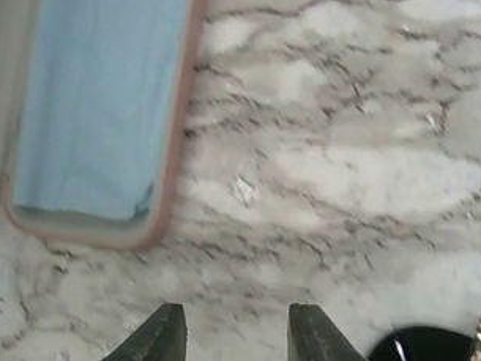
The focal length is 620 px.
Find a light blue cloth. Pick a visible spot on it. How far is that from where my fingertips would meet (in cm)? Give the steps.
Where the fingertips would meet: pixel (236, 315), depth ~ 14.9 cm
Light blue cloth: pixel (109, 30), depth ~ 25.3 cm
Forward = object depth - fingertip depth = 25.3 - 14.9 = 10.4 cm
Right of the fingertips ~ -5.7 cm
Down from the fingertips ~ -10.4 cm
Distance = sqrt(forward**2 + right**2 + down**2) = sqrt(10.4**2 + (-5.7)**2 + (-10.4)**2) = 15.8 cm
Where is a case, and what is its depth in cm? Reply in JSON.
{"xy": [21, 82], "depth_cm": 24.3}
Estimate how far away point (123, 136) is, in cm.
24.3
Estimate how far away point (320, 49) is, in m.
0.232
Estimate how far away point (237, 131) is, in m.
0.238
